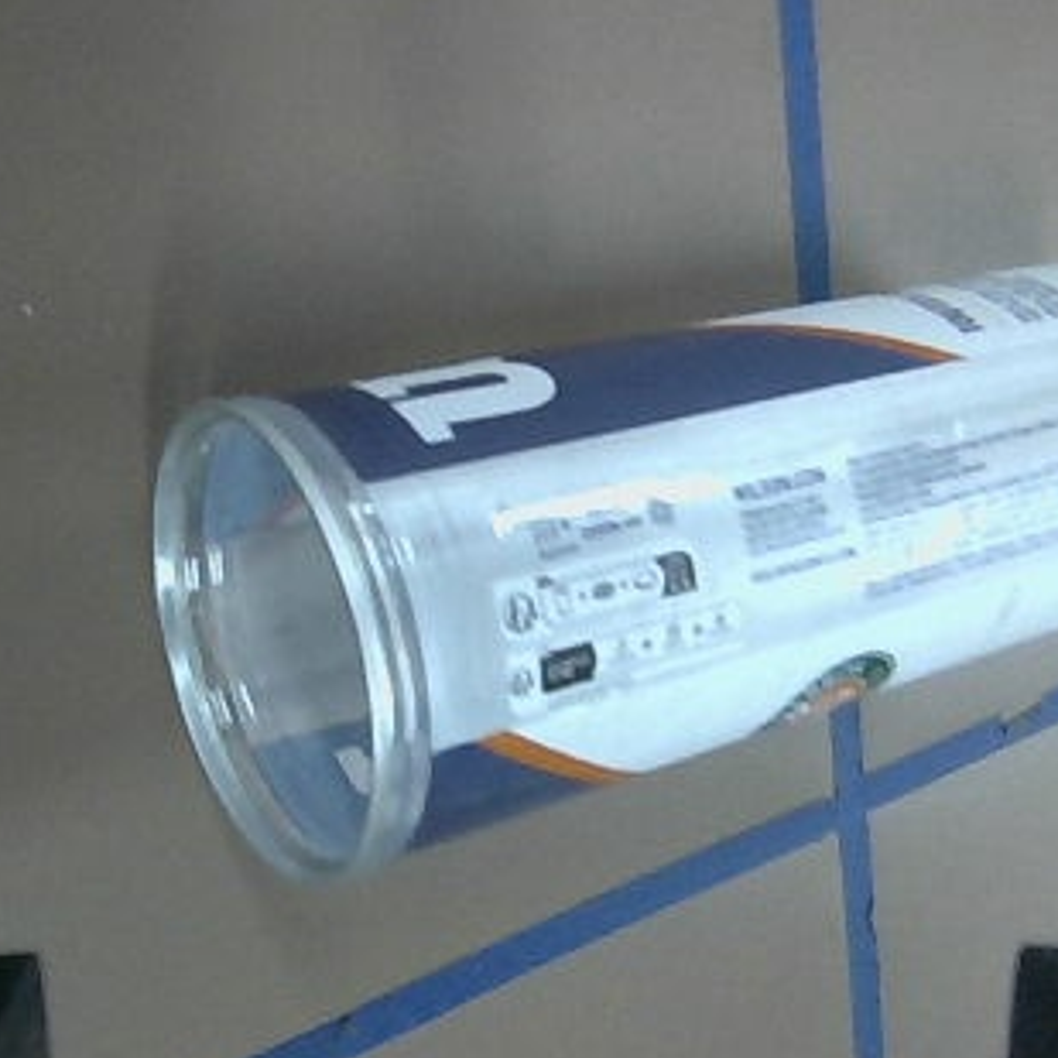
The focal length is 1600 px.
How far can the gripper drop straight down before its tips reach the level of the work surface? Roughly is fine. Roughly 13 cm
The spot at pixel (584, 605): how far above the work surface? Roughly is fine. Roughly 7 cm
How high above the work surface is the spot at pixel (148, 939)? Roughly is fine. Roughly 0 cm
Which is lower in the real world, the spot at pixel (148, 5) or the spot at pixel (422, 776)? The spot at pixel (148, 5)
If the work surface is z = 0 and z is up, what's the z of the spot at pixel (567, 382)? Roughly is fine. Roughly 5 cm
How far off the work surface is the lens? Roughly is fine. Roughly 26 cm
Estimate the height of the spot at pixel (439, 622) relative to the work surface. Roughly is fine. Roughly 7 cm
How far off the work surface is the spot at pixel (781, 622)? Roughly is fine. Roughly 7 cm
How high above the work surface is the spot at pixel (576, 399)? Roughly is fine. Roughly 6 cm
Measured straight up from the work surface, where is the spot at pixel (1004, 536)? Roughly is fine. Roughly 7 cm
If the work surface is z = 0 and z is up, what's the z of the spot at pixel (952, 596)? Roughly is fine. Roughly 7 cm
